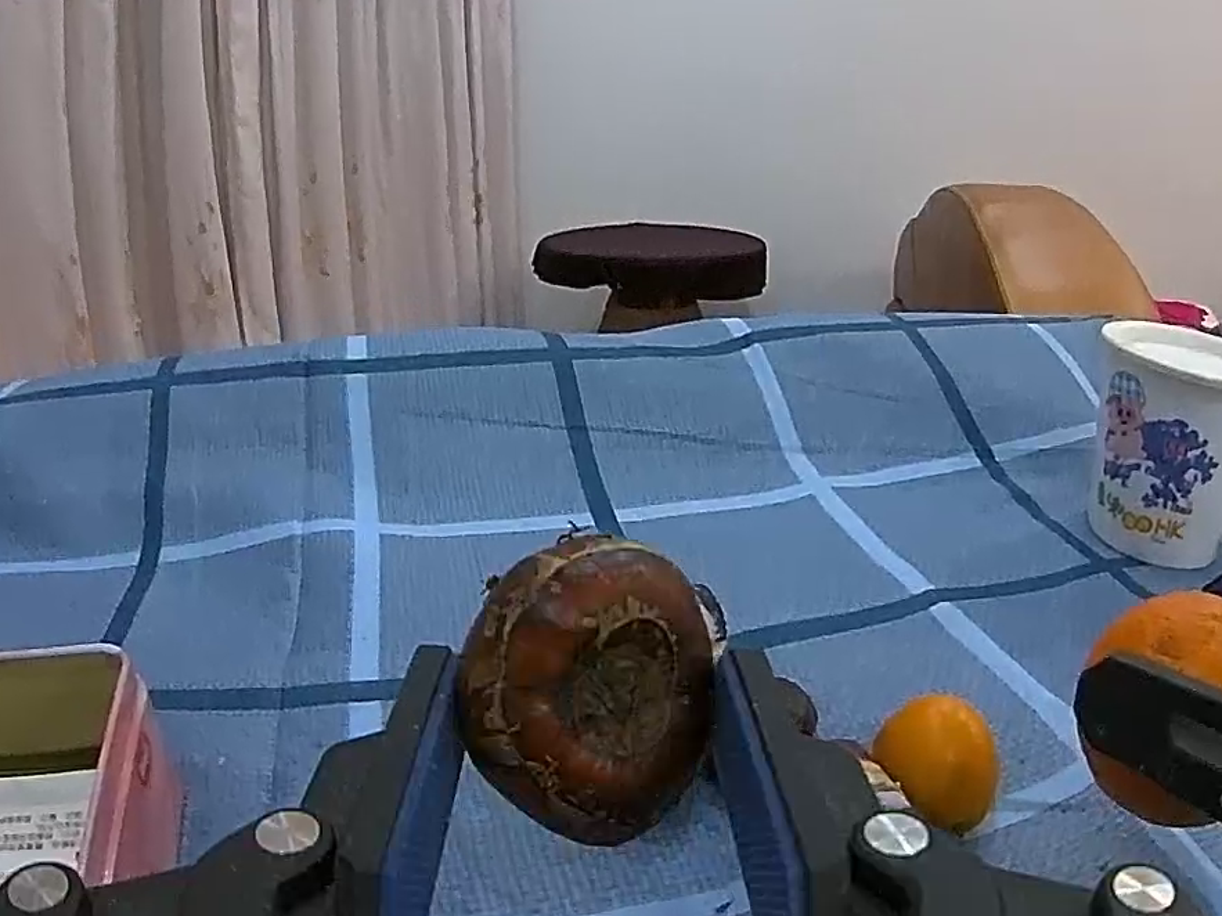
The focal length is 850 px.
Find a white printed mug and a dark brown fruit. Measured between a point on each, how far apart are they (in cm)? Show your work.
White printed mug: at (1183, 401), depth ≈ 29.3 cm
Dark brown fruit: at (584, 670), depth ≈ 10.6 cm
Gap in the image plane ≈ 25.7 cm
Depth gap = 29.3 − 10.6 = 18.7 cm
Distance = √(gap in the image plane² + depth gap²) = √(25.7² + 18.7²) = 31.8 cm
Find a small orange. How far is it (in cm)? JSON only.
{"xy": [937, 752], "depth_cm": 19.9}
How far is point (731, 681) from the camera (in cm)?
10.8
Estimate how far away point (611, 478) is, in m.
0.40
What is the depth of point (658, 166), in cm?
252.0
